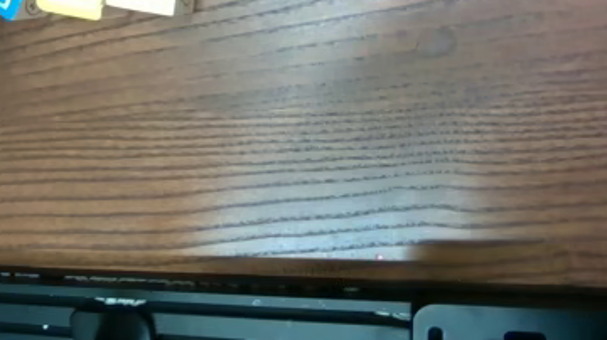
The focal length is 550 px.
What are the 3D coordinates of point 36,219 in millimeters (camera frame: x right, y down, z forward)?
(-149, 28, 286)

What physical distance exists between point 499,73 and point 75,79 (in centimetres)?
19.2

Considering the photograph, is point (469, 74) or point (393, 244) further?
point (393, 244)

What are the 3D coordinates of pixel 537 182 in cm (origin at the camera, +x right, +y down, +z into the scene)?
(9.8, 0.6, 25.2)

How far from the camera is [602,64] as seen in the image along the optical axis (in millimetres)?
235

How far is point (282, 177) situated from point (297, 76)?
0.048 metres

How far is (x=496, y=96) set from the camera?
0.796ft

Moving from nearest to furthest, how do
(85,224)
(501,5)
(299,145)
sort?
(501,5), (299,145), (85,224)

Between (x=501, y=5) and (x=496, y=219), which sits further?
(x=496, y=219)

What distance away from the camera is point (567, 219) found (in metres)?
0.256

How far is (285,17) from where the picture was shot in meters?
0.240

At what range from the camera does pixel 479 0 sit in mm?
232

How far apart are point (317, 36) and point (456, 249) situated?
4.59 inches

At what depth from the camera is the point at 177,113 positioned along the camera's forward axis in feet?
0.848

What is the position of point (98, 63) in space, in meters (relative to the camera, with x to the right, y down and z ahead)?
(-0.099, -0.052, 0.255)

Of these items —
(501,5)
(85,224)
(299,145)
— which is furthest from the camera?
(85,224)

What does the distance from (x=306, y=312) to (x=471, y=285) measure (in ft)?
0.250

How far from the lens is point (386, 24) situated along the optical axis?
0.237 metres

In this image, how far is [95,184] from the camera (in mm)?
275

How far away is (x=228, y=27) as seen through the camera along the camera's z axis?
244 mm

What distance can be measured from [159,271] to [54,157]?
0.083m

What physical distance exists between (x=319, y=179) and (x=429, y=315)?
0.077 metres

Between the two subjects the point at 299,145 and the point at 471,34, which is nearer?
the point at 471,34
